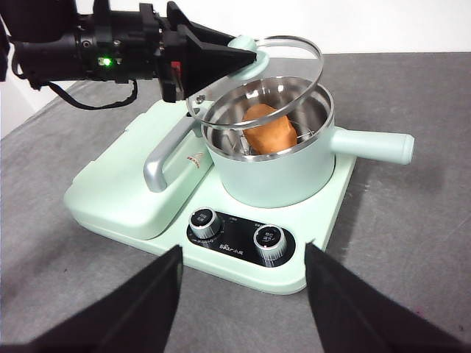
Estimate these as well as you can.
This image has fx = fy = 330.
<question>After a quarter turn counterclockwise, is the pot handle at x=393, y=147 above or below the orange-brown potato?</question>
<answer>above</answer>
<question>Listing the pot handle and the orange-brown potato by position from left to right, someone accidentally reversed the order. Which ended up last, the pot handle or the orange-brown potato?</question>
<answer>the orange-brown potato</answer>
